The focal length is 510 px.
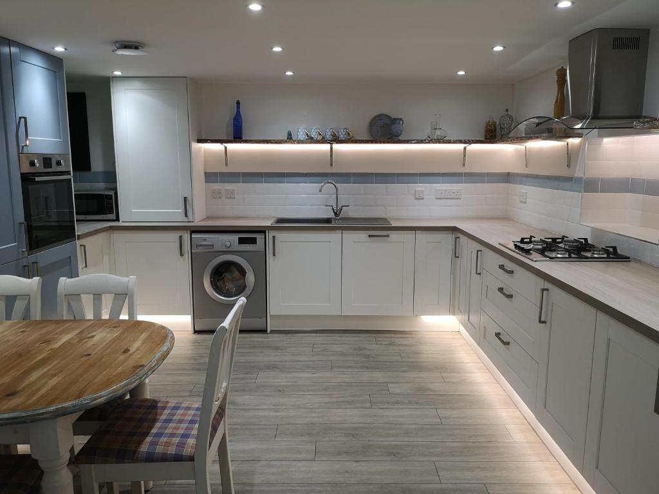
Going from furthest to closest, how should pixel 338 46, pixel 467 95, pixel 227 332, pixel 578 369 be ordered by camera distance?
pixel 467 95 → pixel 338 46 → pixel 578 369 → pixel 227 332

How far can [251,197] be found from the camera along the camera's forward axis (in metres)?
4.82

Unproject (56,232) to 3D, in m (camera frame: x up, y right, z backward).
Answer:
(0.10, -1.84, -3.46)

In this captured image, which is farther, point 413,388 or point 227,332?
point 413,388

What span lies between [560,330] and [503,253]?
827 millimetres

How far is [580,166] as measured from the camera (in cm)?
319

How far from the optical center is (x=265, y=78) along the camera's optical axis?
438cm

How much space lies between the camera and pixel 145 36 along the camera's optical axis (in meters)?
2.96

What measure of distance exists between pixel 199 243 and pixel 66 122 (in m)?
1.32

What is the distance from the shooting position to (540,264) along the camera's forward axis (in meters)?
2.67

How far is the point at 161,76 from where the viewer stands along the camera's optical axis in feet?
13.9

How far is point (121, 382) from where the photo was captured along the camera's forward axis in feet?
5.37

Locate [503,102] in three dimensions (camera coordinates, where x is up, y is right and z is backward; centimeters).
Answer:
(132, 158, -466)

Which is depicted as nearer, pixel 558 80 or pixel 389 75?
pixel 558 80

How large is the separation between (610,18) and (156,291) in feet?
12.2

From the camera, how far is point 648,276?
8.00ft

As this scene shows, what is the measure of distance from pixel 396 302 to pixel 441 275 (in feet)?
1.44

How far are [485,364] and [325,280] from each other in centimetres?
144

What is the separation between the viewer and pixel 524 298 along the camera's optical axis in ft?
9.08

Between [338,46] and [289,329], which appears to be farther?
[289,329]

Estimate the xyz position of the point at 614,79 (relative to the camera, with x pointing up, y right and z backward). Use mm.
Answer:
(900, 1529, -2752)

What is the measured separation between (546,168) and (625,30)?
123 centimetres

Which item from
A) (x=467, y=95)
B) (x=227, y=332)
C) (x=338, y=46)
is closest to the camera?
(x=227, y=332)
